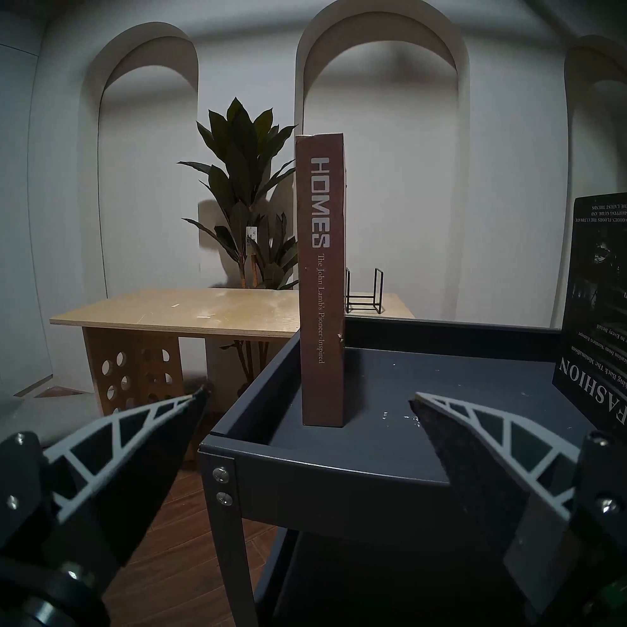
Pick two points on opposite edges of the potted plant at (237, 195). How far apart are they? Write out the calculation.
Real size ≈ 73.2 cm
Edge pixels: (235, 98), (239, 275)
Size in pixels = √((239 − 235)² + (275 − 98)²) = 177 px
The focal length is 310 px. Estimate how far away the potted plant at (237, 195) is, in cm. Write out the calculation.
Depth = focal length × real size / size in pixels = 310 × 73.2 / 177 = 128.2 cm
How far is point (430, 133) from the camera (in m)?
1.450
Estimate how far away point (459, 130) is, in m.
1.397
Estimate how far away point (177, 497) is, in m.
1.130
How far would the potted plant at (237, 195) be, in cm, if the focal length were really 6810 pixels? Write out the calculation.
Depth = focal length × real size / size in pixels = 6810 × 73.2 / 177 = 2816.3 cm
